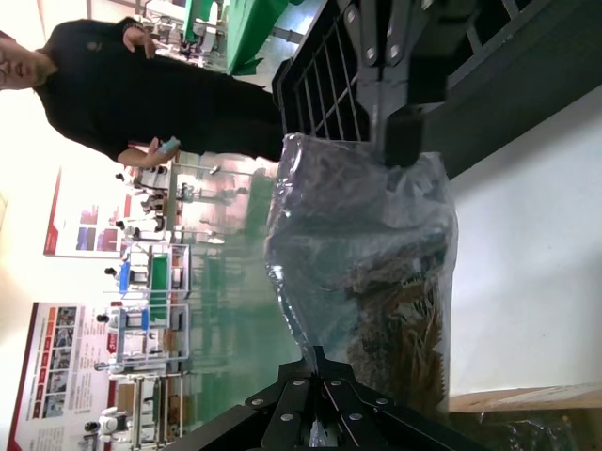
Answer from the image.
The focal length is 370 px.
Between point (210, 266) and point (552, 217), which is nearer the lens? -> point (552, 217)
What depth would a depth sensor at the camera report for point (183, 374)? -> 5721 mm
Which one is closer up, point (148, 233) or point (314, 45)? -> point (314, 45)
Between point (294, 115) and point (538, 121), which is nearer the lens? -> point (538, 121)
